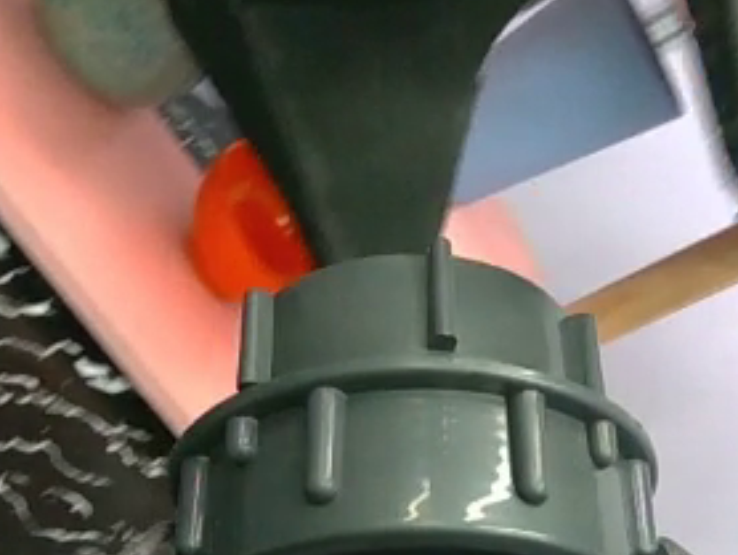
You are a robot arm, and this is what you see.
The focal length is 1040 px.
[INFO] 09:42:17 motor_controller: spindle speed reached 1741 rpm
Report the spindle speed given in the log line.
1741 rpm
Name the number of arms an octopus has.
An octopus has eight arms.
What distance separates the dark grey ribbed collar seen at (415, 460) from the camera? Measure in centimeters. Round it. Reply in plain English.
Estimated at 11cm.
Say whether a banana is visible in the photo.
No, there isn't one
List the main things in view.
Grey ribbed ring, dark tapered piece, orange rounded object, pink surface, blue-grey panel, tan strip, black-and-white patterned surface
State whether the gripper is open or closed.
Can't tell from this view
distance the dark grey ribbed collar seen at (415, 460) and the point at (258, 489)
Measure in centimeters. Round it. Reply in plain English.
Best guess: 2cm.
farther from camera: the point at (256, 14) than the point at (638, 402)?
no
Work out how far the point at (351, 78) is from the camera's viewpoint. Measure in centimeters. Round it. Reply in plain English.
It's roughly 20cm from the lens.
